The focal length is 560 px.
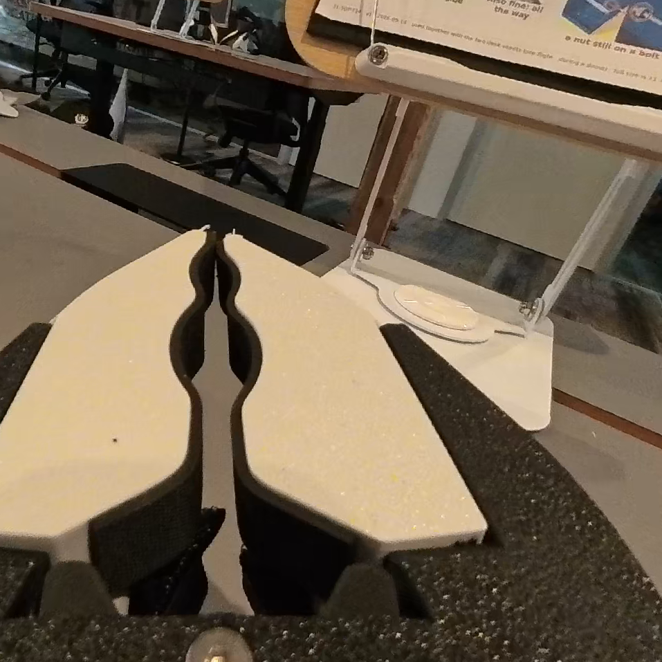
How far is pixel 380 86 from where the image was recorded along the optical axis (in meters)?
0.37

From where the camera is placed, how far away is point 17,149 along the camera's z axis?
1.664 ft

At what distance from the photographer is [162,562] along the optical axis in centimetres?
7.4

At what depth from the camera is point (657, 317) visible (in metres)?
3.18

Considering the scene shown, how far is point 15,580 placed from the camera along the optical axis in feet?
0.18

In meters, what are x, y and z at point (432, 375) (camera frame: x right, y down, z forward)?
(0.014, 0.006, 0.090)

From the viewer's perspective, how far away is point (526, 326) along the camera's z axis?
0.46 metres

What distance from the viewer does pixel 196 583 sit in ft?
0.60

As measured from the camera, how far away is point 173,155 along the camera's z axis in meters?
2.95

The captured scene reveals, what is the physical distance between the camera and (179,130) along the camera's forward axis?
4114mm
